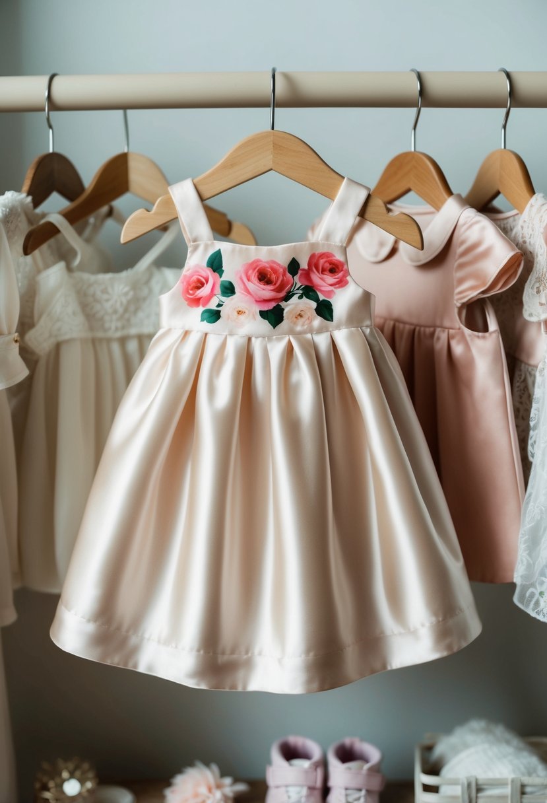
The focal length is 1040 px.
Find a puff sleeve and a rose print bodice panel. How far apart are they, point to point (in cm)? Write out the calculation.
Puff sleeve: at (483, 259), depth ≈ 105.0 cm
Rose print bodice panel: at (267, 278), depth ≈ 101.4 cm
Gap in the image plane ≈ 21.9 cm
Depth gap = 105.0 - 101.4 = 3.6 cm
Distance = sqrt(gap in the image plane^2 + depth gap^2) = sqrt(21.9^2 + 3.6^2) = 22.2 cm
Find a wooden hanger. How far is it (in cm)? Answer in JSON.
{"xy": [282, 164], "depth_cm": 100.8}
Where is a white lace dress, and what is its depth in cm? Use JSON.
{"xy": [77, 393], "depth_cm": 113.4}
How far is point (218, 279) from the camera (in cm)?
102.4
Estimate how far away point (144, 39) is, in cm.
129.3
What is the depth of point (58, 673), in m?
1.367
